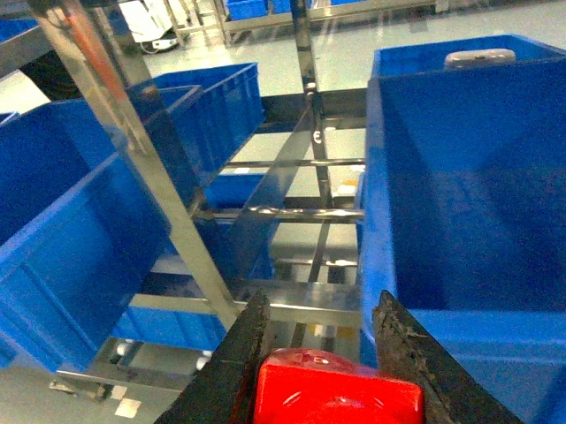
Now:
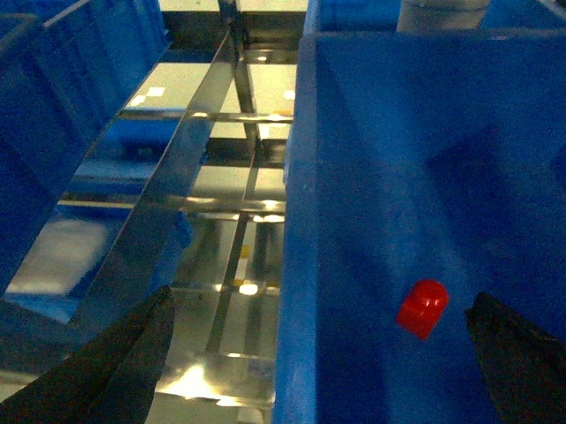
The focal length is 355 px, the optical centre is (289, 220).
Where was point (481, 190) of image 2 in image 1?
[525, 186]
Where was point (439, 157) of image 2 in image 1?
[486, 166]
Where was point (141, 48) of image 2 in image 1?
[246, 118]
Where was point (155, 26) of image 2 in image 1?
[256, 104]
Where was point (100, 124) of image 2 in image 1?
[219, 163]
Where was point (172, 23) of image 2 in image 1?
[267, 104]
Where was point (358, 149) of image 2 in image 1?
[417, 163]
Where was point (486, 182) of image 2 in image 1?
[529, 181]
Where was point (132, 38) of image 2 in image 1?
[242, 111]
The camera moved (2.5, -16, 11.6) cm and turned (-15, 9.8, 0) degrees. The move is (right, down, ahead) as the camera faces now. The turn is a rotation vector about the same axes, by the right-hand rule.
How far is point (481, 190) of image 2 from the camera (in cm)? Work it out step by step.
Same point in image 1: (525, 186)
Lens distortion: small
Without the rotation = (525, 186) rotated by (15, -9.8, 0) degrees = (456, 95)
Shift in y = 95 − 190 = -95 px
Pixels from centre = 95 − 220 = -125 px
Depth = (focal length × move down − pixels from centre × move ahead) / shift = (355 × (-16) − (-125) × 11.6) / (-95) = (-5680 − (-1450)) / (-95) = -4230 / (-95) = 44.5 cm
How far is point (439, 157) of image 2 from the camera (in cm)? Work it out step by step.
Same point in image 1: (486, 166)
Lens distortion: small
Without the rotation = (486, 166) rotated by (15, -9.8, 0) degrees = (424, 73)
Shift in y = 73 − 157 = -84 px
Pixels from centre = 73 − 220 = -147 px
Depth = (focal length × move down − pixels from centre × move ahead) / shift = (355 × (-16) − (-147) × 11.6) / (-84) = (-5680 − (-1705.2)) / (-84) = -3974.8 / (-84) = 47.3 cm
